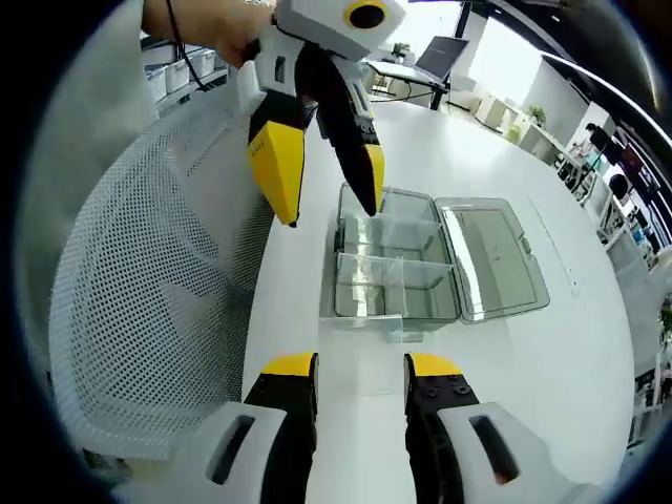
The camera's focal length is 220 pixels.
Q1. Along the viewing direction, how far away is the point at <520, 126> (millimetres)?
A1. ~2373 mm

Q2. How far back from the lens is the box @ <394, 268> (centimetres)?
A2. ~20.4 cm

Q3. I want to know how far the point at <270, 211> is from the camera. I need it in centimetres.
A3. ~29.6 cm

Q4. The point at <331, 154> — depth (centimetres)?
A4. ~36.5 cm

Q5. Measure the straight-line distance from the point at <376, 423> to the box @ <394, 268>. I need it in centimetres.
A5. ~15.0 cm

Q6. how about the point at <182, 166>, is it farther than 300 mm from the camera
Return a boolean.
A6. false

